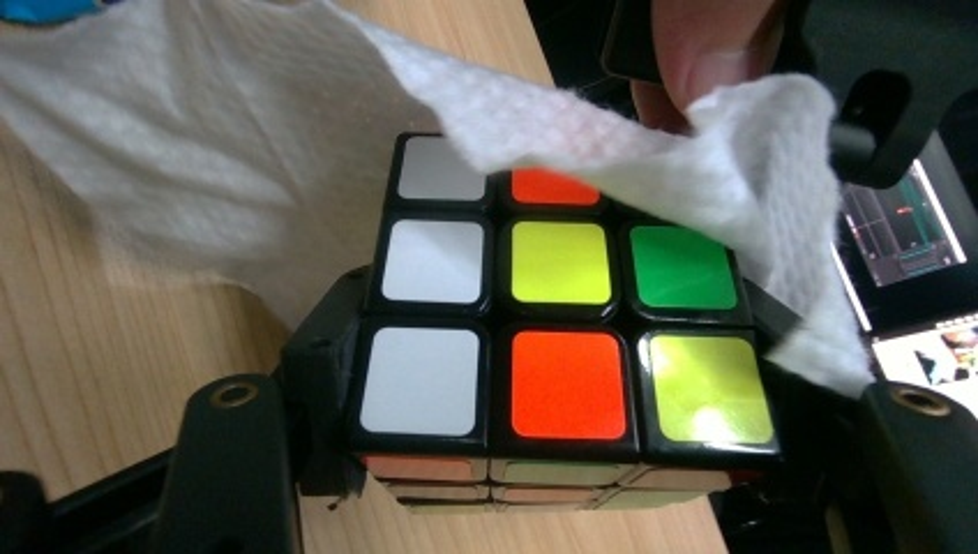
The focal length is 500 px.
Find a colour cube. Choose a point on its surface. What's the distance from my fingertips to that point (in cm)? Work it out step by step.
Where the fingertips would meet: at (527, 315), depth ≈ 11.2 cm
Colour cube: at (559, 386), depth ≈ 7.3 cm
Forward = object depth - fingertip depth = 7.3 - 11.2 = -3.9 cm
Right of the fingertips ≈ 0.2 cm
Down from the fingertips ≈ 0.8 cm
Distance = sqrt(forward^2 + right^2 + down^2) = sqrt((-3.9)^2 + 0.2^2 + 0.8^2) = 4.0 cm
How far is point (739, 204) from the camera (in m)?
0.093
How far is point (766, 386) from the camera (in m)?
0.074
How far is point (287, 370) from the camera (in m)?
0.069
